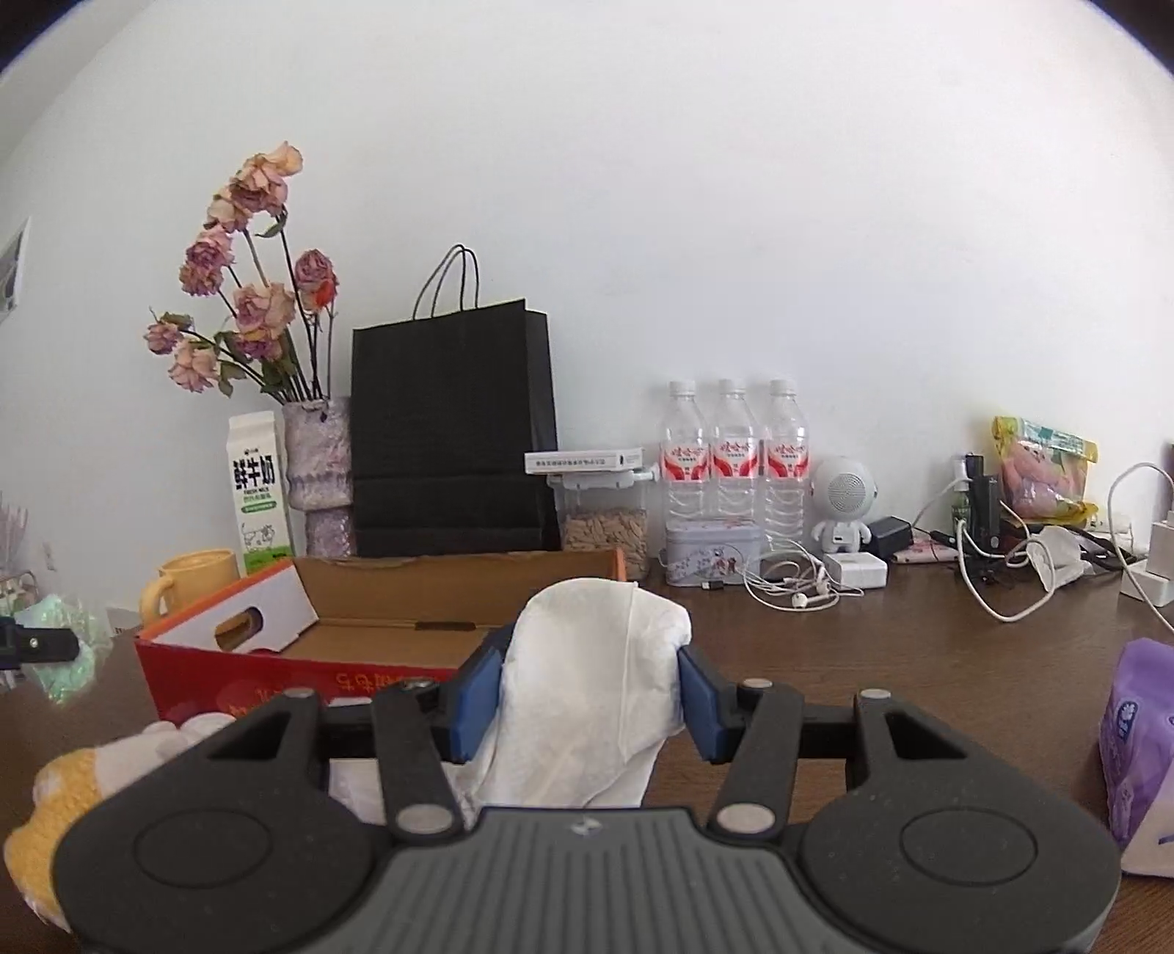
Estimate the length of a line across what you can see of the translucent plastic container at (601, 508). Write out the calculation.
Actual span ≈ 9.8 cm
Edges: (560, 529), (648, 524)
Span in pixels = √((648 - 560)² + (529 - 524)²) = 88 px
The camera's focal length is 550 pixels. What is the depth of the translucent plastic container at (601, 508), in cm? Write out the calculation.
Depth = focal length · actual span / span in pixels = 550 · 9.8 / 88 = 61.2 cm
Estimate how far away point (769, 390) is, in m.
0.650
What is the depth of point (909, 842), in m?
0.046
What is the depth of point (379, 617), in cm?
49.9
